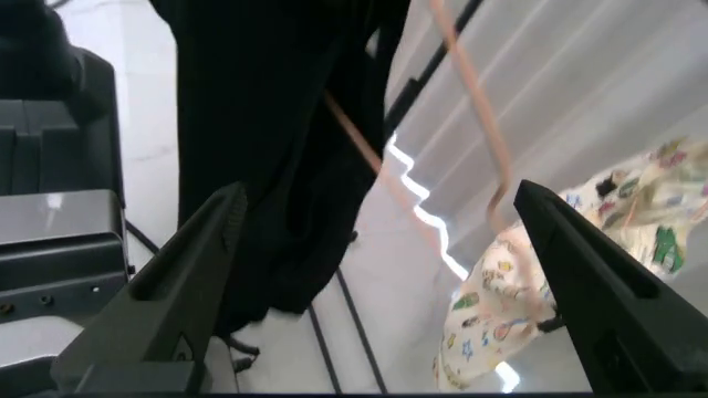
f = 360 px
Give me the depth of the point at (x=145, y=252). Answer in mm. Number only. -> 1042
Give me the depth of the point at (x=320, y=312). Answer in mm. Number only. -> 1168
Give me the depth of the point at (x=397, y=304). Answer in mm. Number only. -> 1296
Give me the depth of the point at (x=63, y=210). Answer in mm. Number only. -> 332
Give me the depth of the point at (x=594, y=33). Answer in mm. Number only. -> 1049
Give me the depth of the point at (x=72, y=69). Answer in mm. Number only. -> 388
